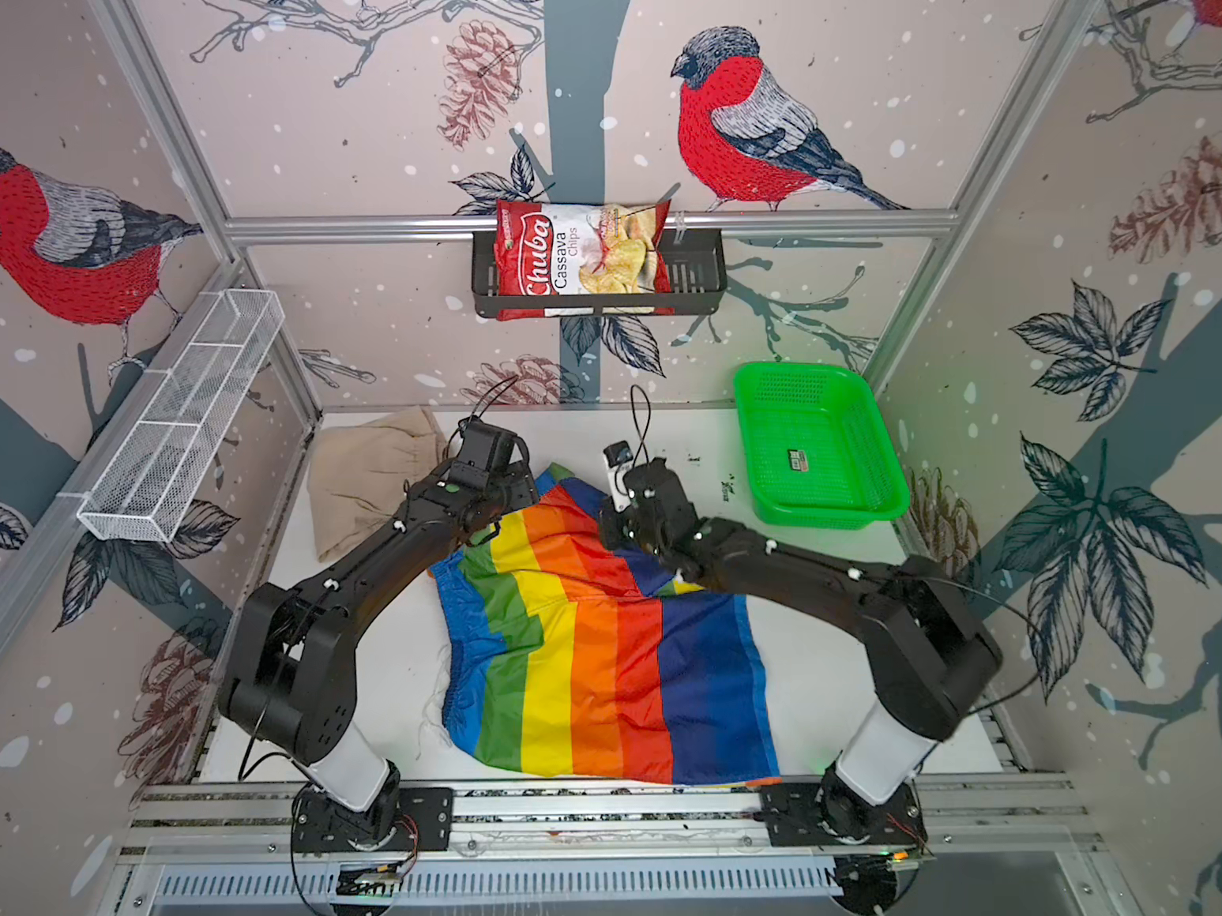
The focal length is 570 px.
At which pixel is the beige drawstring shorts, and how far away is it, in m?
(374, 457), 1.113 m
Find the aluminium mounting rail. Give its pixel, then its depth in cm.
(686, 820), 75.6 cm
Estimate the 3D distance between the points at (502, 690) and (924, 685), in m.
0.550
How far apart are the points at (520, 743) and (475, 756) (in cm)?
6.1
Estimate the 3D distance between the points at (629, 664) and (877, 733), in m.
0.368
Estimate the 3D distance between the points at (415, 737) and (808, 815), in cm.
53.3
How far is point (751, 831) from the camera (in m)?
0.732
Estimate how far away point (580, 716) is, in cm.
82.4
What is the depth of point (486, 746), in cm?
78.1
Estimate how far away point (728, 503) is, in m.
1.086
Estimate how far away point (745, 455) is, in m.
1.043
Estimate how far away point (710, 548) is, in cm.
65.0
